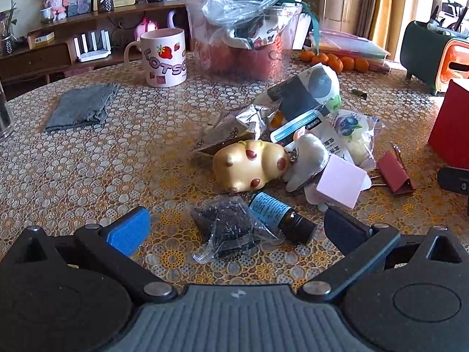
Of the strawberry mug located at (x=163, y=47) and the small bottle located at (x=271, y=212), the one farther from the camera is the strawberry mug.
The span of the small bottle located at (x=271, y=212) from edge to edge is 21 millimetres.
